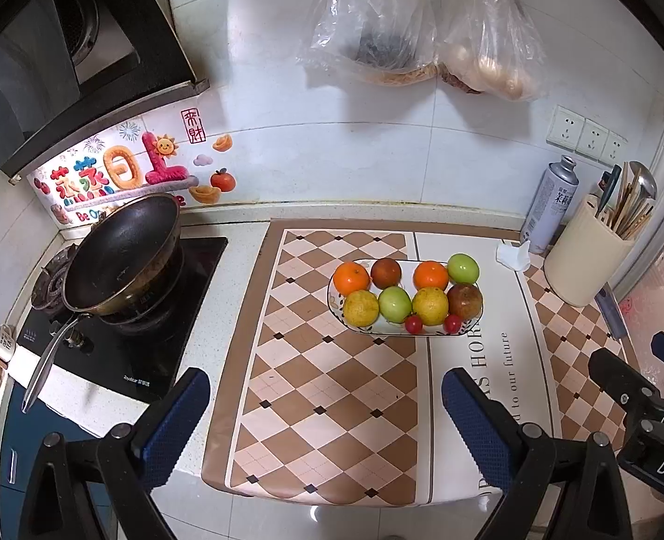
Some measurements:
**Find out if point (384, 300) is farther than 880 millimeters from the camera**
no

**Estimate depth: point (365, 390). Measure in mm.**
407

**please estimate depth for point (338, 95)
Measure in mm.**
452

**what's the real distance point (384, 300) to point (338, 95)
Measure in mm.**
373

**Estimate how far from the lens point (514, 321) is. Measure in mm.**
463

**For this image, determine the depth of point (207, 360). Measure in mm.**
447

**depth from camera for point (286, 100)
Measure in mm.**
464

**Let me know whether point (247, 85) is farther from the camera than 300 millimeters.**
yes

